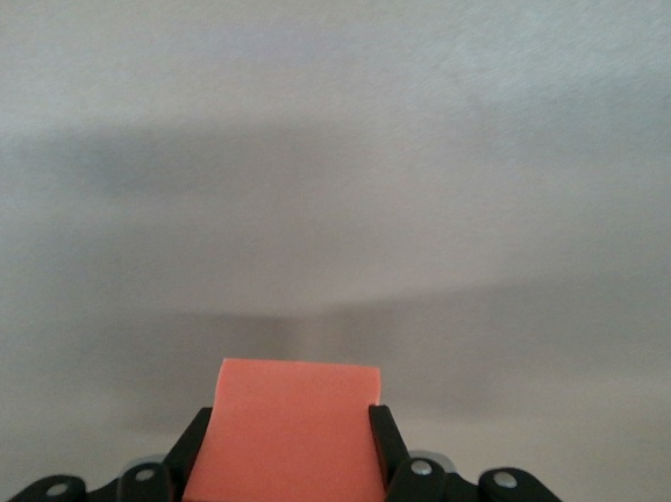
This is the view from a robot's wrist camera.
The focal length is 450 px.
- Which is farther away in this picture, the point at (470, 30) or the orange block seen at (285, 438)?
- the point at (470, 30)
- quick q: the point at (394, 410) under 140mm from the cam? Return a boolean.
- false
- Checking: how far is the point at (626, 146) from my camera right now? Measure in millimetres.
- 206mm
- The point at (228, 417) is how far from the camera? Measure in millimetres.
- 142mm
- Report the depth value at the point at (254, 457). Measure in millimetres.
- 129mm
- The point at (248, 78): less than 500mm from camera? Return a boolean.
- true
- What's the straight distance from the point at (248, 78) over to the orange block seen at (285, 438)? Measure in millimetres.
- 150mm
